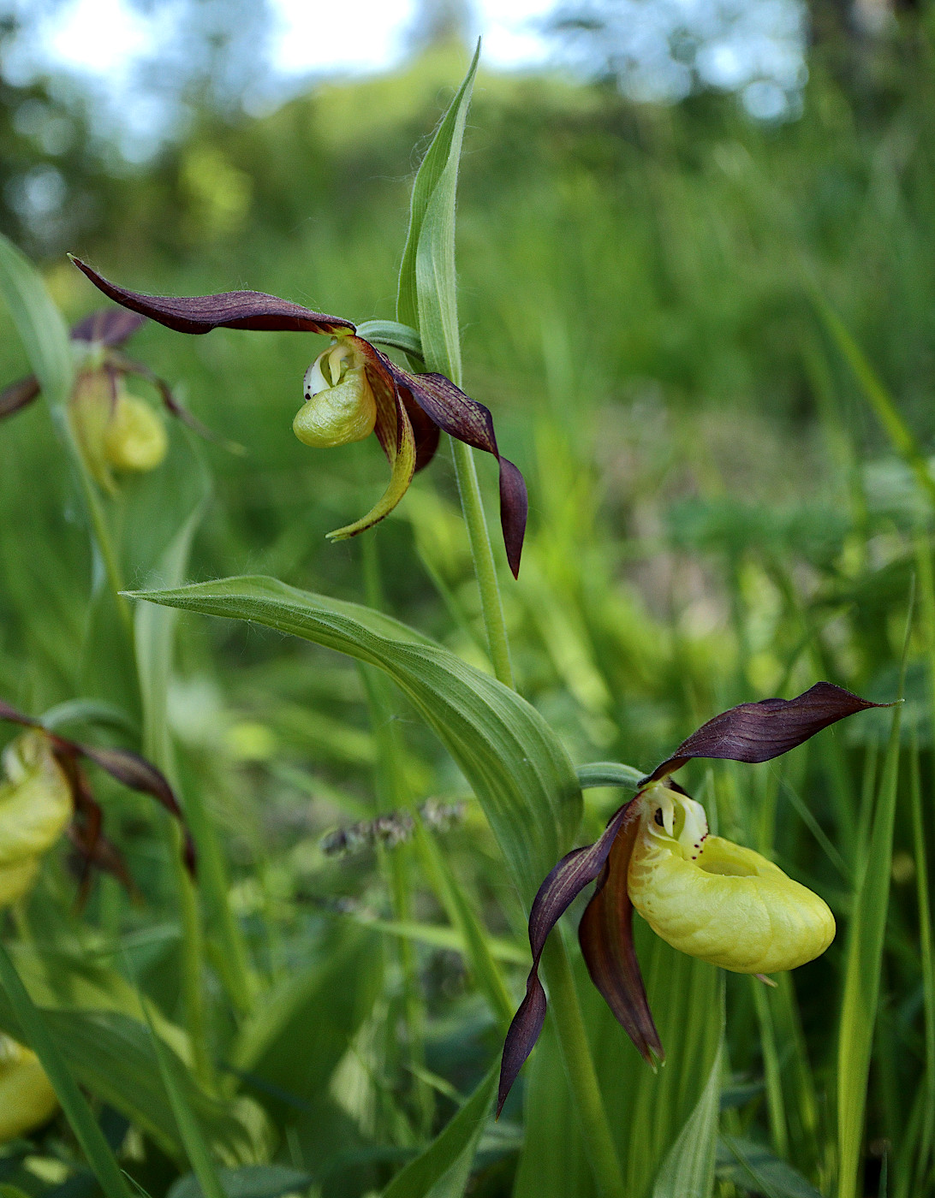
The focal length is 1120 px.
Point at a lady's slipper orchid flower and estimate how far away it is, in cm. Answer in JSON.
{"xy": [353, 394], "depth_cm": 18.7}
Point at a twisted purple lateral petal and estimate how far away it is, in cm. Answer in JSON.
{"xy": [537, 936], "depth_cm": 17.6}
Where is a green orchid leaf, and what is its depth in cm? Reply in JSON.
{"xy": [443, 703], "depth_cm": 18.0}
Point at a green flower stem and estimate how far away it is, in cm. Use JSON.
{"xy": [483, 562], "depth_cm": 19.1}
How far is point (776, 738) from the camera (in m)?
0.18
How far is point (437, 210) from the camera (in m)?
0.18
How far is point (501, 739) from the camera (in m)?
0.18
